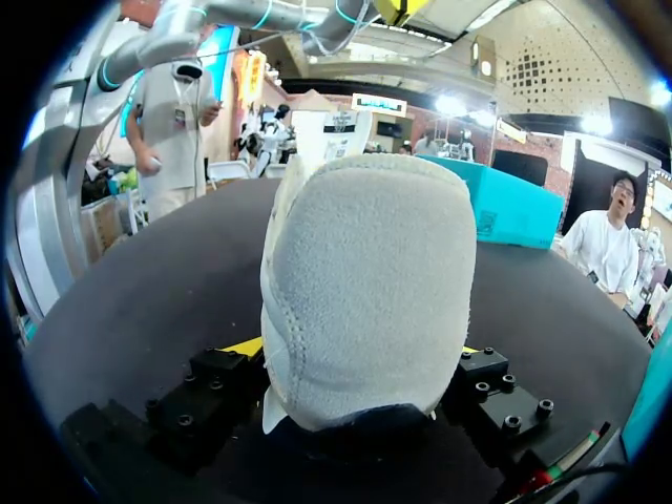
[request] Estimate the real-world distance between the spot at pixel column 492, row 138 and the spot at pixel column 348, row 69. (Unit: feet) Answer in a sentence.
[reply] They're about 15.5 feet apart.
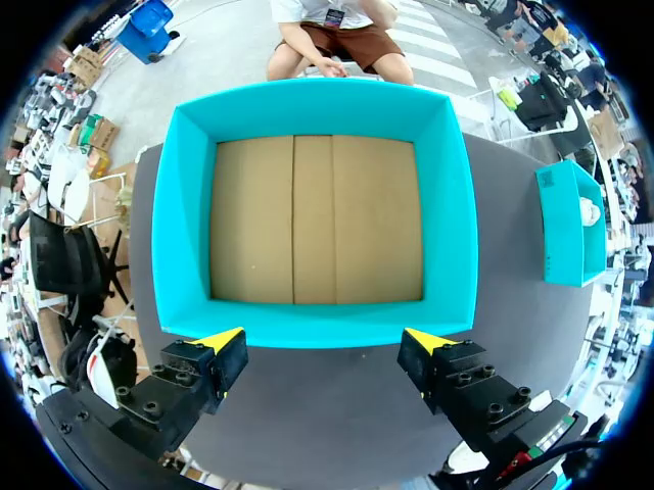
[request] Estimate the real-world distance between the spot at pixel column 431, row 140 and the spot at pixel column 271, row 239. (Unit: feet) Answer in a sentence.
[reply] They're about 1.0 feet apart.
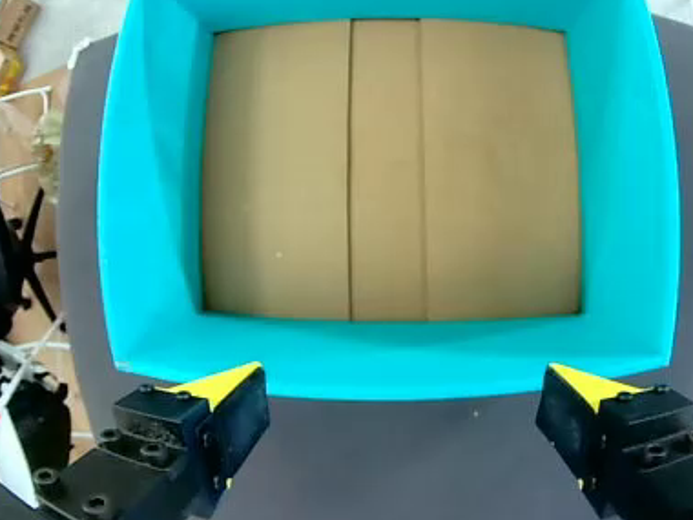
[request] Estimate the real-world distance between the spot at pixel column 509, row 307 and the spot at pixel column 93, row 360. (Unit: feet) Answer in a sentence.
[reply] They're about 1.6 feet apart.
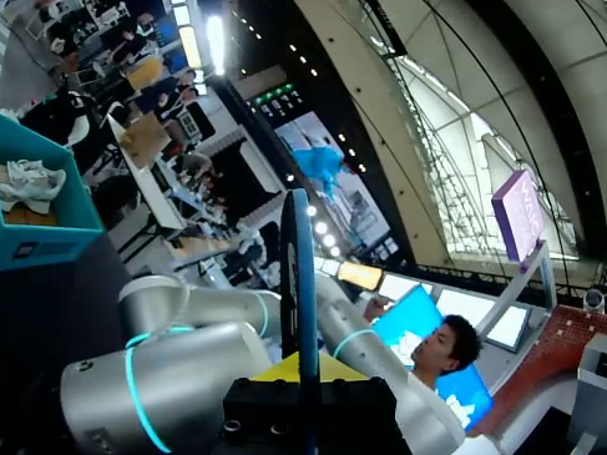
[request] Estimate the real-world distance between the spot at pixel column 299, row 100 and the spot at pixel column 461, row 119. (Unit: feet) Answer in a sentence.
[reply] They're about 13.8 feet apart.
